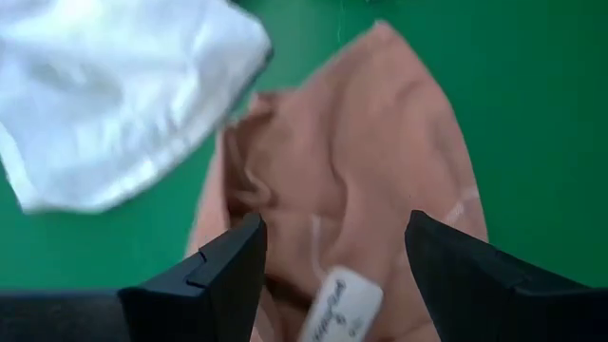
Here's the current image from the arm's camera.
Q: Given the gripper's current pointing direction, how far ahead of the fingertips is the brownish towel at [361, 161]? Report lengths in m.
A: 0.108 meters
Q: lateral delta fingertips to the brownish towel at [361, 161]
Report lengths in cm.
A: 2.8 centimeters right
